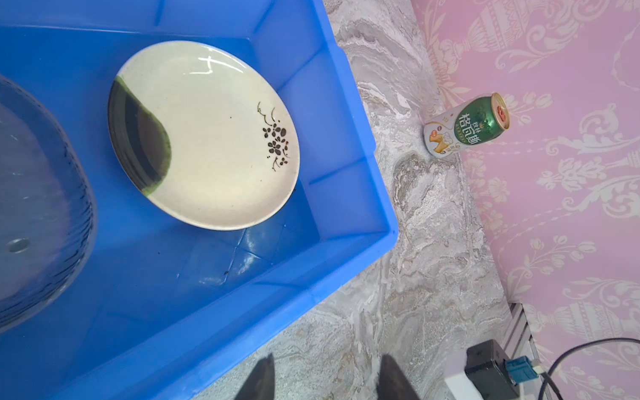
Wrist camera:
the spot at (54, 240) distance from viewpoint:
17.3cm
camera depth of the spot at (411, 95):
49.4cm
proximity winner the spot at (223, 284) vs the bright blue rectangular plastic bin at (333, 204):
the spot at (223, 284)
the spot at (65, 308) compared to the spot at (428, 92), nearer:
the spot at (65, 308)
the spot at (359, 58) camera distance:
42.2cm
estimated depth of the spot at (417, 45):
54.0cm
range the spot at (54, 240) to the bright blue rectangular plastic bin at (333, 204):
20.5cm
line length the spot at (411, 95) to the spot at (223, 284):
42.0cm
